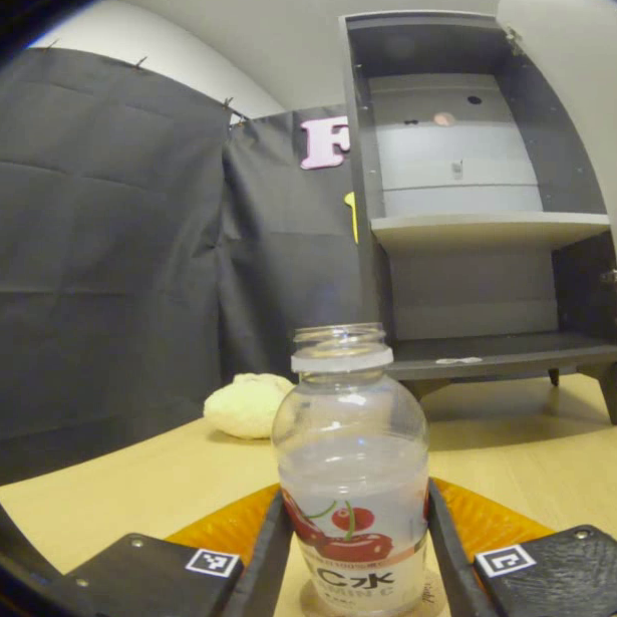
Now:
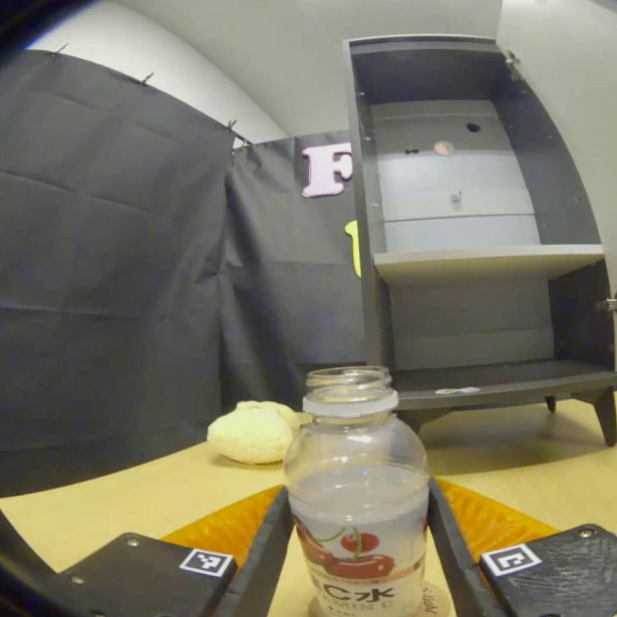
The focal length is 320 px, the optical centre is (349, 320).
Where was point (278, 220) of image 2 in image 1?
[276, 192]
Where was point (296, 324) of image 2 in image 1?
[295, 297]
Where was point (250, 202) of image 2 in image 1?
[247, 175]
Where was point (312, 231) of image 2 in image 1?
[311, 202]
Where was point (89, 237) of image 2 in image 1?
[85, 216]
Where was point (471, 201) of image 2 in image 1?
[472, 170]
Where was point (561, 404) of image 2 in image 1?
[565, 379]
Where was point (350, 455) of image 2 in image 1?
[343, 421]
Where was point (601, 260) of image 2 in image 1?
[607, 230]
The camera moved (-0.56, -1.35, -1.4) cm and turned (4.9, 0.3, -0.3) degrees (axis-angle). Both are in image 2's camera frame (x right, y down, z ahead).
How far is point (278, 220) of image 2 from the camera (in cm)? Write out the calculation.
In image 1: (276, 192)
Lens distortion: too large to triangulate
Depth ≈ 122.3 cm
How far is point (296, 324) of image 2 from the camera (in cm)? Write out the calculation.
In image 1: (295, 297)
Lens distortion: small
Corrected for the turn = (295, 297) rotated by (-4.9, -0.3, 0.3) degrees = (293, 324)
Shift in x = 293 - 296 = -3 px, too small to triangulate
Depth ≈ 112.6 cm
